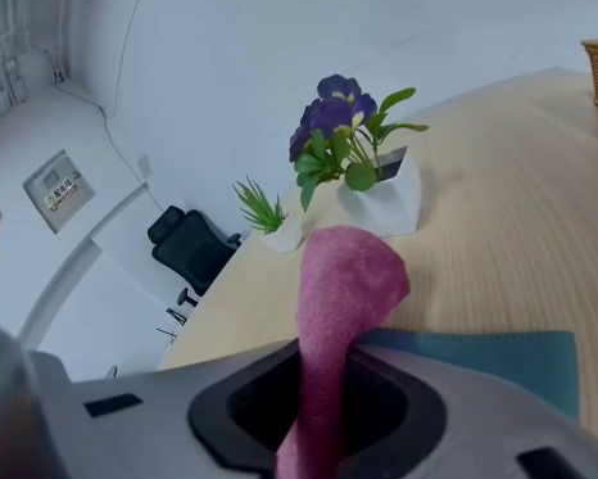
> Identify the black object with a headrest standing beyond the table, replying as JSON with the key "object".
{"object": "office chair"}
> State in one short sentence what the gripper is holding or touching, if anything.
The gripper is holding a soft pink piece of fabric or plush material.
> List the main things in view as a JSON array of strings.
["gripper", "soft pink item", "wooden table", "teal cloth or mat", "purple flowers in a white pot", "small green plant in a white pot", "black office chair", "white wall", "woven item"]
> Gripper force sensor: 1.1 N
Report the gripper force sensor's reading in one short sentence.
The gripper force sensor reads 1.1 N.
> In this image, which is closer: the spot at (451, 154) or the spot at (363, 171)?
It looks like the spot at (363, 171) is nearer.
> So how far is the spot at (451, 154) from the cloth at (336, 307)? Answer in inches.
roughly 11.3 inches
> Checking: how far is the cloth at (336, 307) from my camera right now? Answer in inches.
3.6 inches from the camera.
